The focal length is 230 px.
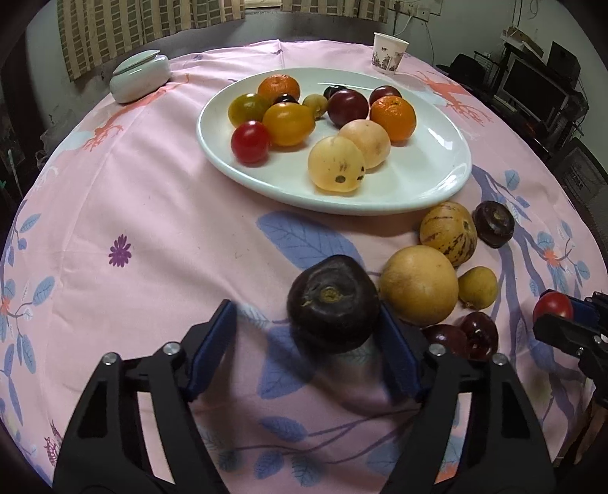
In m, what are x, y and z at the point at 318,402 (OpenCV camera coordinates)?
(0.007, 0.078, 0.093)

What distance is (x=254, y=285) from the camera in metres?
0.128

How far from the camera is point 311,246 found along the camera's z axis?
142 millimetres

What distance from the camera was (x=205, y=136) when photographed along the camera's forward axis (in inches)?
6.14

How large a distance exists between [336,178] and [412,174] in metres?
0.083

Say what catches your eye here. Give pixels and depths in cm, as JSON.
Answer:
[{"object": "white plate", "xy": [425, 179], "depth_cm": 17.3}, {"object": "dark purple fruit", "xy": [333, 303], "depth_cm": 10.2}]

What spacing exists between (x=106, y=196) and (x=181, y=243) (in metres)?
0.121

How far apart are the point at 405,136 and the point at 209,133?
17.5 centimetres

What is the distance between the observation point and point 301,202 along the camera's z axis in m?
0.125

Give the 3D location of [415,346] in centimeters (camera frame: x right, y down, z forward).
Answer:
(4.3, 4.0, 7.5)

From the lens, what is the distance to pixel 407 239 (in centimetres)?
14.9

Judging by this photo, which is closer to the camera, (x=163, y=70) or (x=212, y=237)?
(x=212, y=237)

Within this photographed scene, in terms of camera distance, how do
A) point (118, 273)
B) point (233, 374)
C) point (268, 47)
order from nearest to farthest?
1. point (233, 374)
2. point (118, 273)
3. point (268, 47)

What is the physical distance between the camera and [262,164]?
17.4 centimetres

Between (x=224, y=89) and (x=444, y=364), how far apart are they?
28.1 cm

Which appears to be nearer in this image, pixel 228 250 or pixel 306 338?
pixel 306 338

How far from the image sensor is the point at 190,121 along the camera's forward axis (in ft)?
0.740

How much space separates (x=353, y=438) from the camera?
8.1cm
